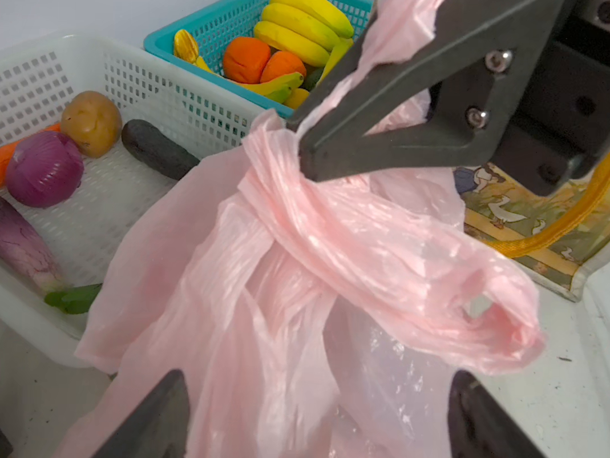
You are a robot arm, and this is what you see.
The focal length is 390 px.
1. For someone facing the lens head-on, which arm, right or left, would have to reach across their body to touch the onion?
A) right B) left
B)
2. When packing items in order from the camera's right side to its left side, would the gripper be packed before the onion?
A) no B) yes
B)
